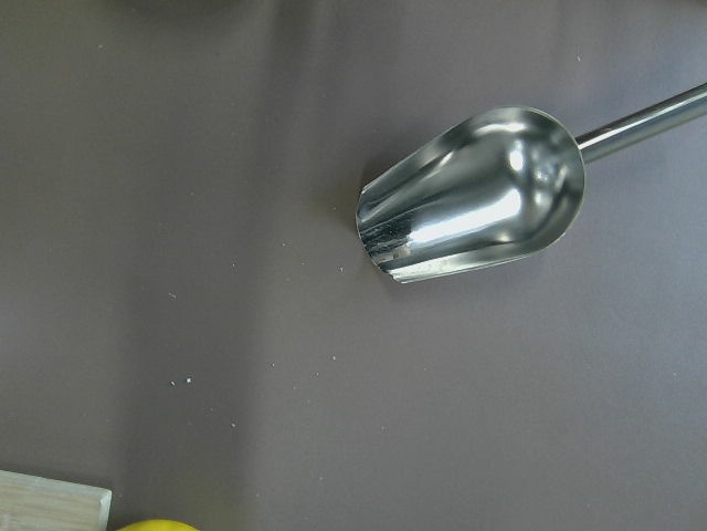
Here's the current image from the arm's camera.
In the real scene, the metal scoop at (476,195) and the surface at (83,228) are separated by 267 mm, point to point.
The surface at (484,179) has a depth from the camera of 339 mm.
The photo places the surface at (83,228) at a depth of 349 mm.
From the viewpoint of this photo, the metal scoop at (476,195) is 340 mm away.
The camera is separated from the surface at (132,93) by 347 mm.
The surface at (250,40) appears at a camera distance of 351 mm.
